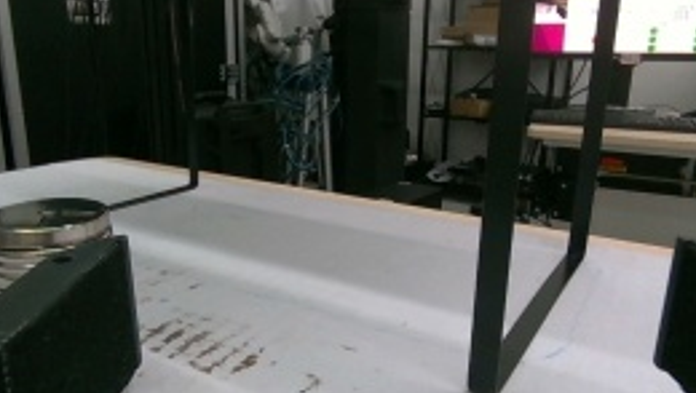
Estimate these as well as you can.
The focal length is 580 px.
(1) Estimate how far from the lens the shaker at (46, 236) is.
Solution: 0.18 m
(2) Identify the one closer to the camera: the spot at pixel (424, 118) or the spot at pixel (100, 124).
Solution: the spot at pixel (100, 124)
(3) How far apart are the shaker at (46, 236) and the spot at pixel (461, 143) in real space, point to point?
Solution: 3.43 m
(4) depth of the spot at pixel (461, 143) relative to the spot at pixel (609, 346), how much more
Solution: 3.23 m
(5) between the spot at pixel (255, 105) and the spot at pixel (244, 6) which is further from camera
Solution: the spot at pixel (244, 6)
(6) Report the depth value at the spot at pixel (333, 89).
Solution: 2.61 m
